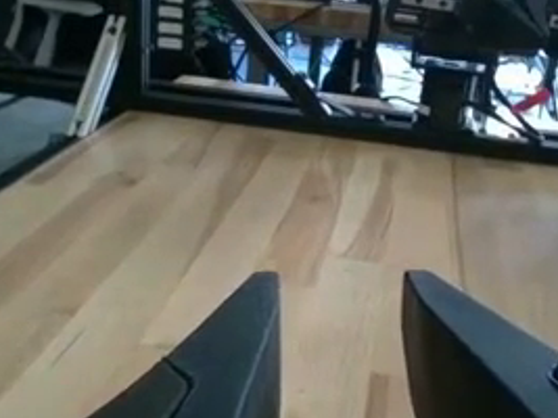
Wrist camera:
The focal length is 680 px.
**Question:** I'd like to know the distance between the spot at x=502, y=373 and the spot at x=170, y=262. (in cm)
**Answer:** ~41.2cm

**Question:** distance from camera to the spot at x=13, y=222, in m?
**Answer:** 0.513m or so.

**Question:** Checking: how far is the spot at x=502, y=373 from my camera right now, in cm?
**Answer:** Its depth is about 7.4cm.

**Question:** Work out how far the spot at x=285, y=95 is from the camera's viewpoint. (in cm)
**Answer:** Roughly 81.6cm.

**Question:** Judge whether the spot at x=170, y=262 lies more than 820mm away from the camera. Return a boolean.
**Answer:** False

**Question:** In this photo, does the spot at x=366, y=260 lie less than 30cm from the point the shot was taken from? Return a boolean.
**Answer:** False

